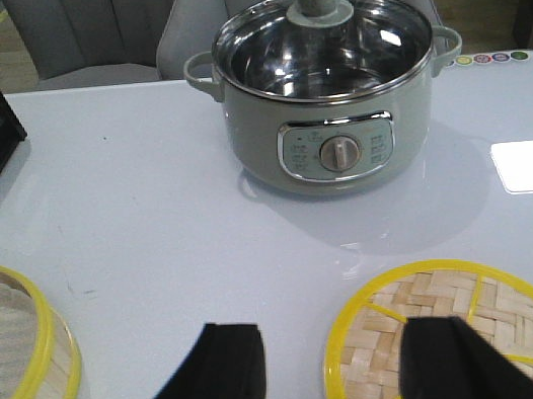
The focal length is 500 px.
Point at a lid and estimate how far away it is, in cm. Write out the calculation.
Pixel: (366, 29)
Opposite edges: (213, 46), (432, 46)
Size in pixels = 432 - 213 = 219 px
Real size ≈ 23.4 cm
Distance from the camera = focal length · real size / size in pixels = 500 · 23.4 / 219 = 53.4 cm
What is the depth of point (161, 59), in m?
0.819
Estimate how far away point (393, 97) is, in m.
0.490
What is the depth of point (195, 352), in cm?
9.5
